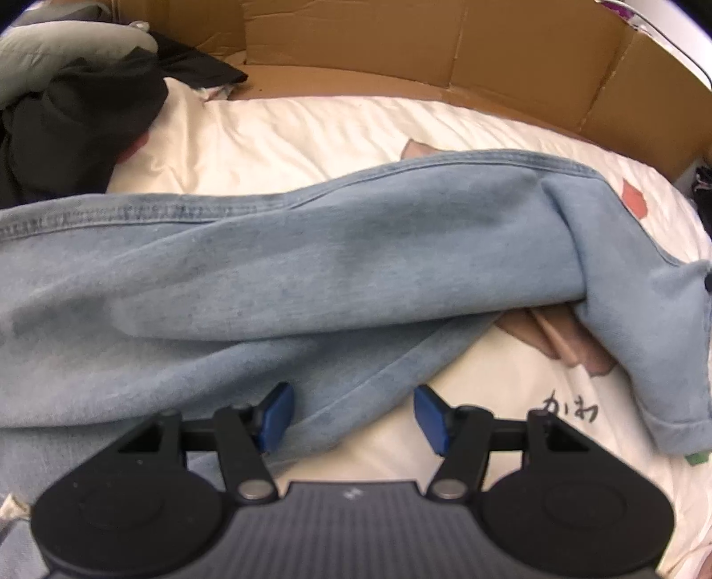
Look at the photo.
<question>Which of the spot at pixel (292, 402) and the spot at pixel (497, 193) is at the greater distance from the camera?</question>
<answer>spot at pixel (497, 193)</answer>
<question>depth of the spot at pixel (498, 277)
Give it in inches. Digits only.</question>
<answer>6.2</answer>
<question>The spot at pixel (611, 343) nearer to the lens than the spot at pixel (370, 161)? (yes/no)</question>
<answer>Yes</answer>
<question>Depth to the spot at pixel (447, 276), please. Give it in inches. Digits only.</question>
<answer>6.1</answer>
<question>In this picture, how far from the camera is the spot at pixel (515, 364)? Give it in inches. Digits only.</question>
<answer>7.0</answer>
